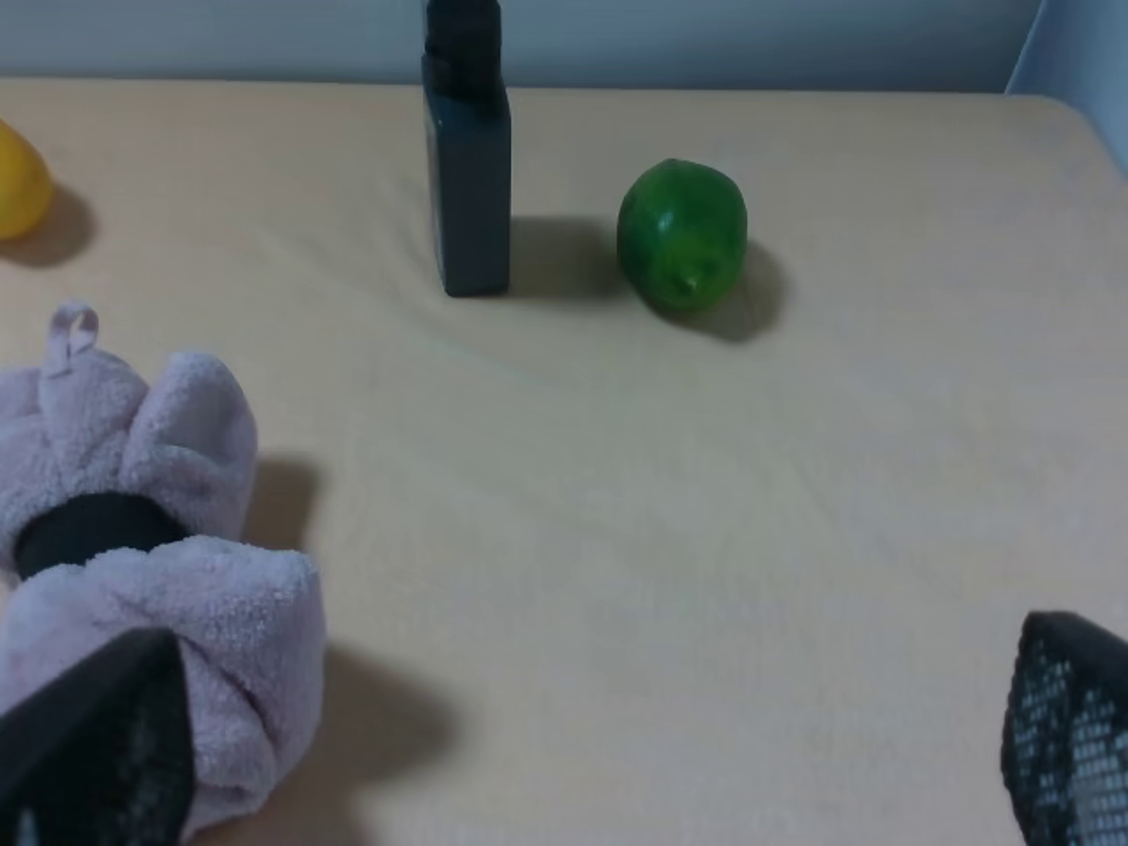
Tell me the distance between the camera and the dimpled green fruit. [inches] Just the number.
19.3

How broad is the dimpled green fruit (inches)? Just the number.
2.4

Give me the range from the camera to the black bottle. [inches] Just the number.
18.3

